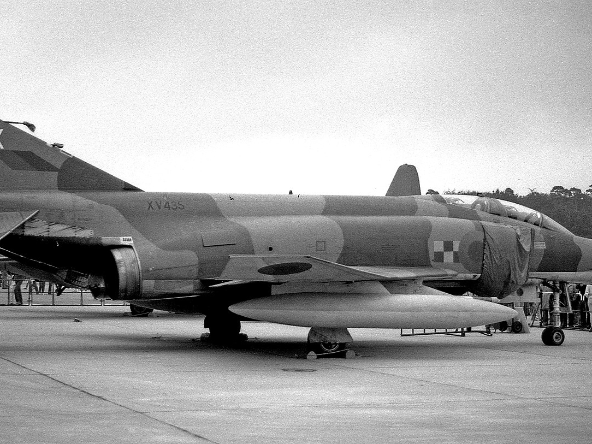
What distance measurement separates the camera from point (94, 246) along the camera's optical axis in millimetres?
13824

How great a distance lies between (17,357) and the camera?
498 inches

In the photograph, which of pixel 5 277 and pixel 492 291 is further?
pixel 5 277

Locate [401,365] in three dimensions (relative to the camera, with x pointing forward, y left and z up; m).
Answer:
(12.45, -1.55, -2.13)

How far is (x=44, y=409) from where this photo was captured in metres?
7.85

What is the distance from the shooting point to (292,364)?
40.6 feet

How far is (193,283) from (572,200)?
2100 inches

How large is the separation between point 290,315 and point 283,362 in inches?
31.6

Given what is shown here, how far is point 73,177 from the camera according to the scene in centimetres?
1432

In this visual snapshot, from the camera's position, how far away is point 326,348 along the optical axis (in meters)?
13.4

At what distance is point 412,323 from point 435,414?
5.32 meters

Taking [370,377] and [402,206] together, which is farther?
[402,206]

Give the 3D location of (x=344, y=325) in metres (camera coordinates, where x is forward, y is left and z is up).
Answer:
(13.06, -0.75, -1.61)

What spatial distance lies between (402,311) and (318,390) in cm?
394

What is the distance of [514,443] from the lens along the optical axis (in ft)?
21.9

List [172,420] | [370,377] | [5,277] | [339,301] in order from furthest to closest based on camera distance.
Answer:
[5,277] > [339,301] > [370,377] > [172,420]

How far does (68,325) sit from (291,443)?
15450 millimetres

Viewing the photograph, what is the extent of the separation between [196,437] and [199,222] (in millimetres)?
8062

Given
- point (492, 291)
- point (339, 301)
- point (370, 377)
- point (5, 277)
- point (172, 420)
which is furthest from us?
point (5, 277)

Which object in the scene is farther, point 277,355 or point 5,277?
point 5,277

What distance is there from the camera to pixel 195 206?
14.8 m

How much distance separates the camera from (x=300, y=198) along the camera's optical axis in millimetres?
15588

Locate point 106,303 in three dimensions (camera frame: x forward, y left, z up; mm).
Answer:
(34966, 7985, -3447)
